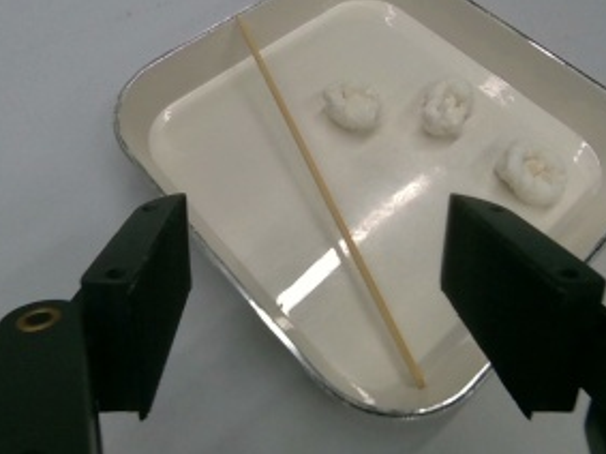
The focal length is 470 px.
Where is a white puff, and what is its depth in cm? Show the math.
Pixel: (529, 170)
Edges: (502, 159), (563, 189)
Apparent size = sqrt((563 - 502)**2 + (189 - 159)**2) = 68 px
Physical size ~ 2.3 cm
Distance = focal length * physical size / apparent size = 470 * 2.3 / 68 = 15.9 cm
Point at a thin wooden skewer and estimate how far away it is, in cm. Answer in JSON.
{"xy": [243, 26], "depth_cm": 18.8}
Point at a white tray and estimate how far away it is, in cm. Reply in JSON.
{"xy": [369, 24], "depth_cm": 20.8}
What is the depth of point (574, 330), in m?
0.066
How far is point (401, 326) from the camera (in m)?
0.143
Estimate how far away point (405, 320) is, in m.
0.144
